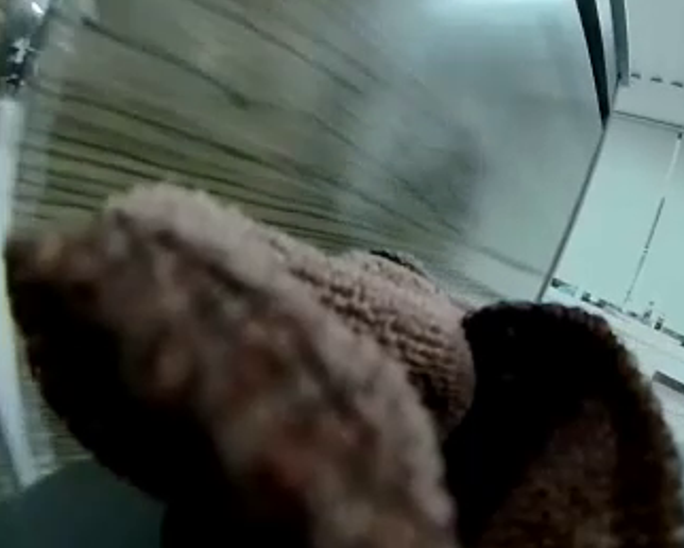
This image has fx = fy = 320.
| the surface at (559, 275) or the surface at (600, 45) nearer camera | surface at (600, 45) |
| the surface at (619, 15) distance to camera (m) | 0.17 |
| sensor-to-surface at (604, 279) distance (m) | 2.71 |
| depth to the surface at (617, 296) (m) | 2.60 |
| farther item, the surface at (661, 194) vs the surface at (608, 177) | surface at (608, 177) |
